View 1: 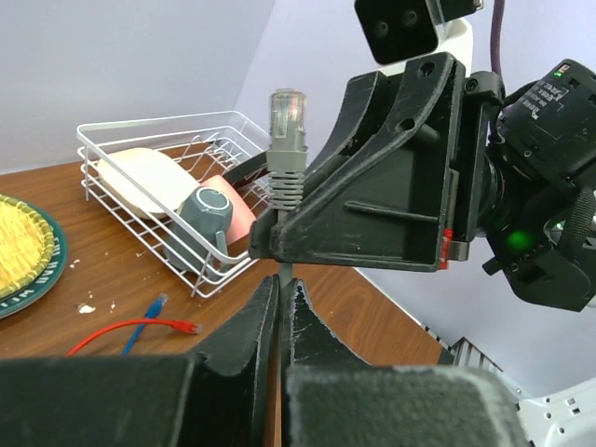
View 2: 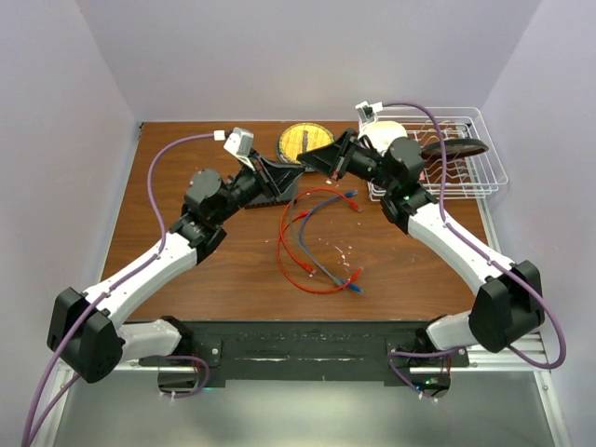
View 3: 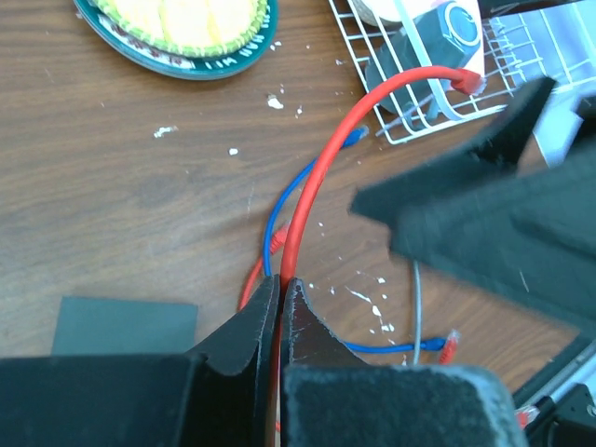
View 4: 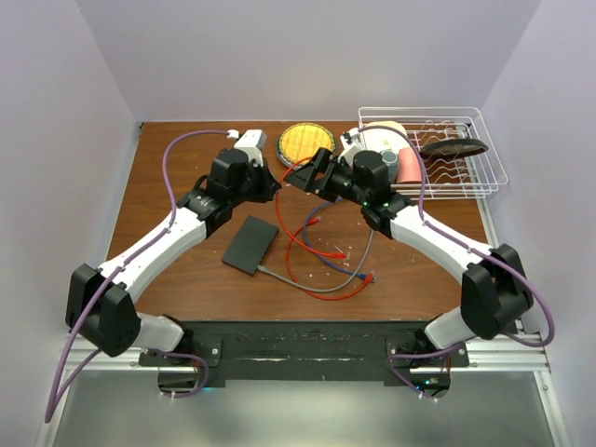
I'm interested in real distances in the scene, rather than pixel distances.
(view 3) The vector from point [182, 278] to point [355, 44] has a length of 36.0 cm.
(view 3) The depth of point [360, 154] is 44.3 cm.
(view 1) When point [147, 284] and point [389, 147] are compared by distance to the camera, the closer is point [389, 147].
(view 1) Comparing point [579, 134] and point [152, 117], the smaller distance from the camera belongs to point [579, 134].
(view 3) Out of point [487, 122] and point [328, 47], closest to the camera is point [328, 47].
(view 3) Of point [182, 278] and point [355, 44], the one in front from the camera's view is point [182, 278].
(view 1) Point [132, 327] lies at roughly 46.0 cm from the camera.
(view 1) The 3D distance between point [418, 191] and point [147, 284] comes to 45.3 cm.
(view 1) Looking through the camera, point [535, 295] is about 24.8 cm away.
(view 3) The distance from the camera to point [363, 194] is 18.9 cm.
